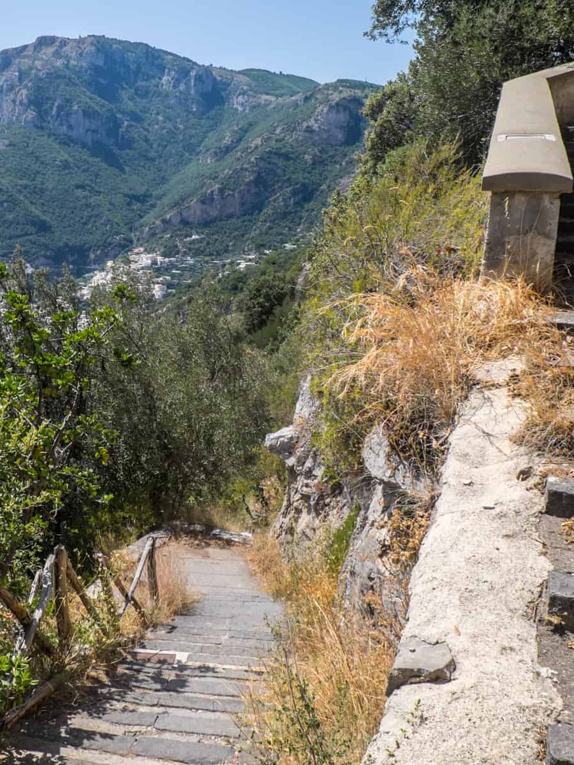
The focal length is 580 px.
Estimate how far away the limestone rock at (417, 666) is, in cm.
217.2
